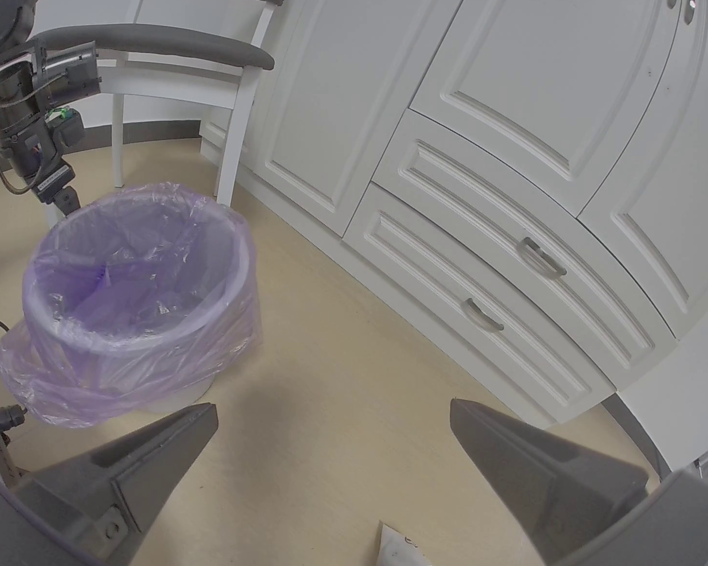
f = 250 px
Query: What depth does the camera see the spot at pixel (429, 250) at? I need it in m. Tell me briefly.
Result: Looks like 0.571 m.
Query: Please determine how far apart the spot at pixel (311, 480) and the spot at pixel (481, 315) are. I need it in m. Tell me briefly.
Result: 0.481 m or so.
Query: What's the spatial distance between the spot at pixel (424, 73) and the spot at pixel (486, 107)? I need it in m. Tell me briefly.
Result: Best guess: 0.145 m.
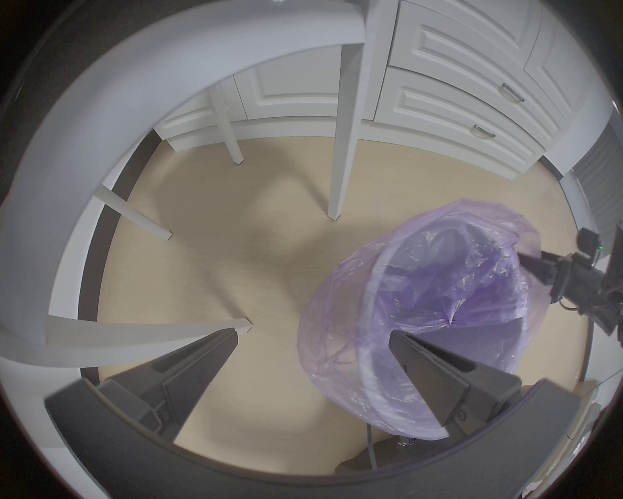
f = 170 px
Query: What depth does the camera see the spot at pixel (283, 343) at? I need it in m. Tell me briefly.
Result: Looks like 0.325 m.
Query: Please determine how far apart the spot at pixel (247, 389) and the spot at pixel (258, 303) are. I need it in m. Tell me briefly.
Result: 0.202 m or so.
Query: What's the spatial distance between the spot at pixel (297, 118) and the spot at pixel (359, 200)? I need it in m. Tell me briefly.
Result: Best guess: 0.338 m.
